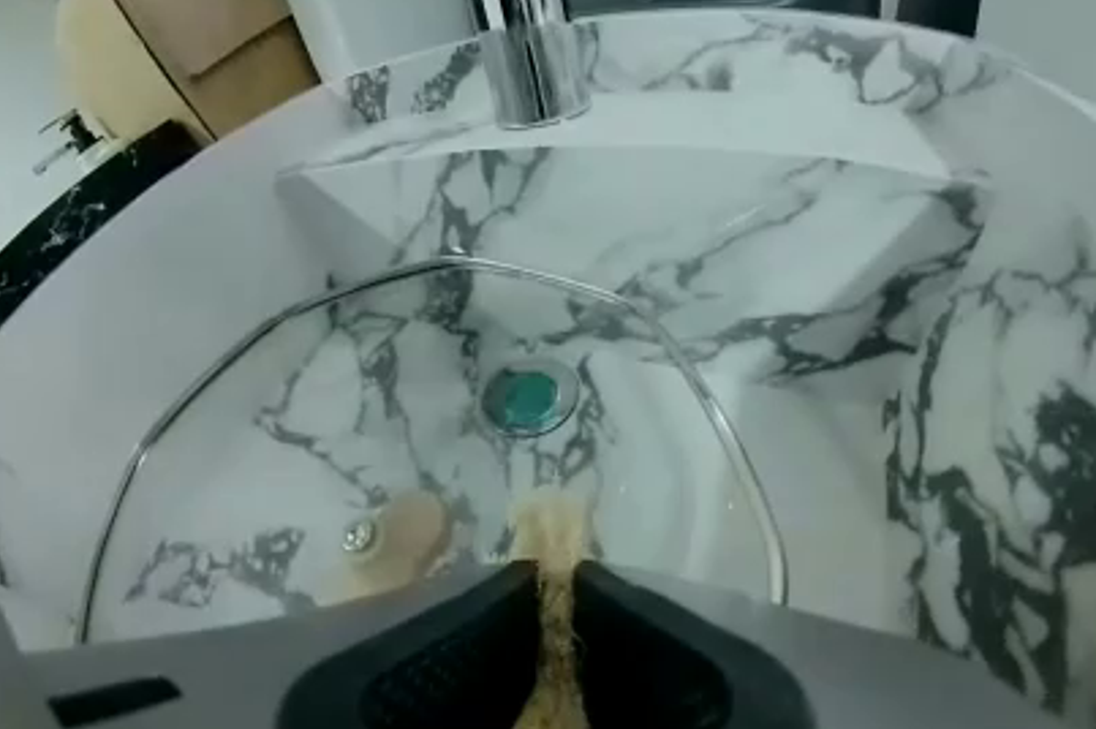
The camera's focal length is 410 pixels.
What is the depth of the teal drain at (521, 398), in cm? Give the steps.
Physical span ≈ 5.5 cm
Opposite edges: (482, 398), (575, 398)
Span in the image = 575 - 482 = 93 px
Depth = focal length × physical span / span in the image = 410 × 5.5 / 93 = 24.2 cm
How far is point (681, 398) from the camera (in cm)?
21.7
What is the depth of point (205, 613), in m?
0.169
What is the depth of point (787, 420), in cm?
19.6
